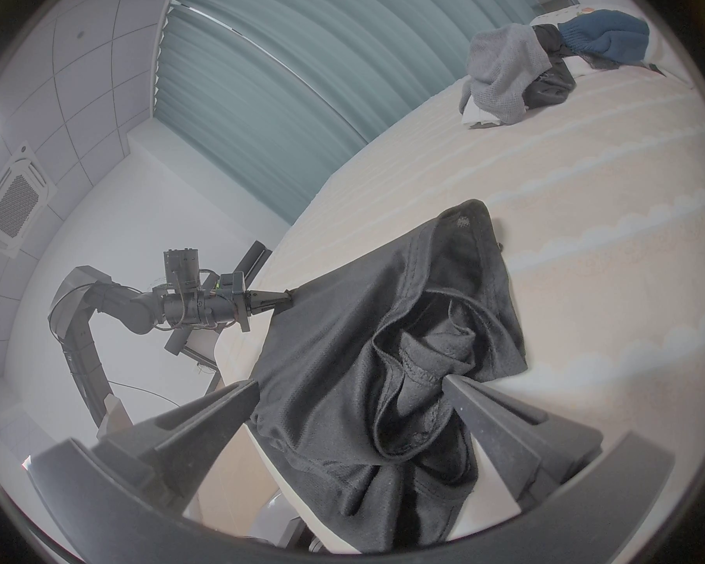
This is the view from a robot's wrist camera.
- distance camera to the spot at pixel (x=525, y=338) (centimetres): 8.8
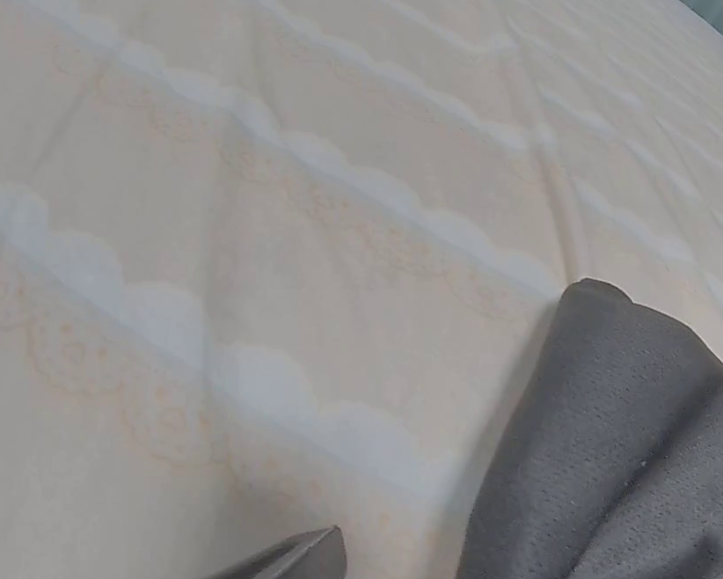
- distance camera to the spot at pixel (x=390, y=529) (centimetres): 9.3
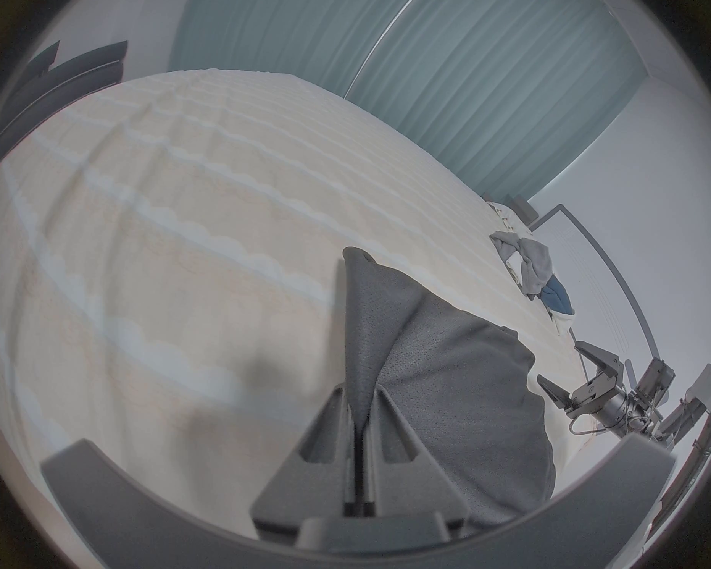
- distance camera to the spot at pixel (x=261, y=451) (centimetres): 7.0
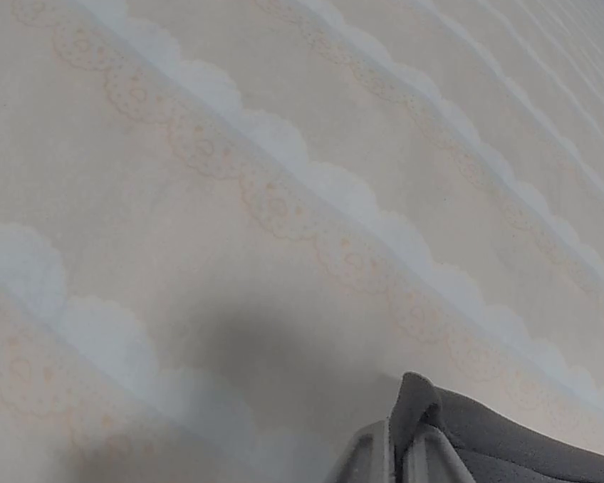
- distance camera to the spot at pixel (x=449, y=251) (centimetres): 13.1
